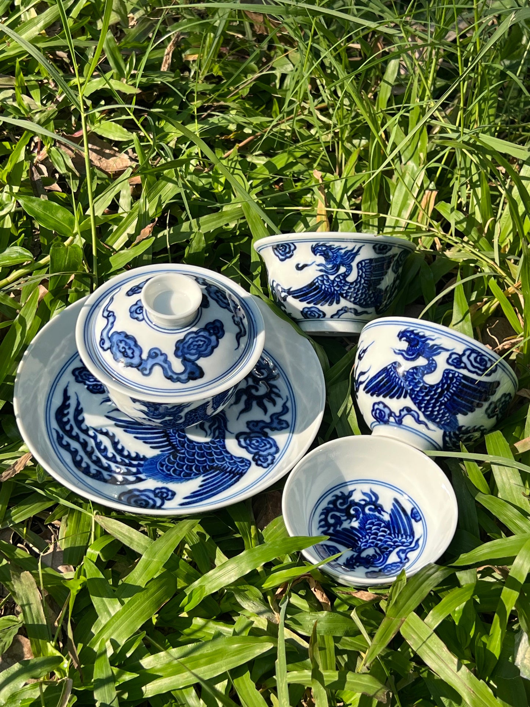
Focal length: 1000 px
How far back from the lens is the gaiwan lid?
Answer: 0.43 metres
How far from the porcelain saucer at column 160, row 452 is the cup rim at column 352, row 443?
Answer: 0.09 metres
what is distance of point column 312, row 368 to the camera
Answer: 0.51 metres
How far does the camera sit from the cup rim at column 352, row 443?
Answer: 0.49 metres
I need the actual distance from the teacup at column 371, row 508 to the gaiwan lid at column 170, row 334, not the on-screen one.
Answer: 0.14 metres
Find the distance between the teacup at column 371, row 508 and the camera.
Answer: 0.49 metres
